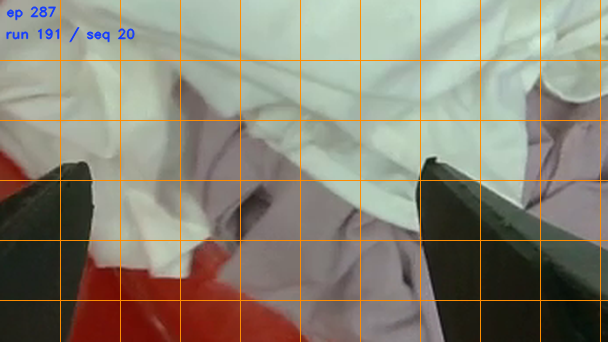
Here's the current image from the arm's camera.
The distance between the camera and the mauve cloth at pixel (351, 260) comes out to two hundred fifty-nine millimetres.
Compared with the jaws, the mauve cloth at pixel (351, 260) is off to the right.
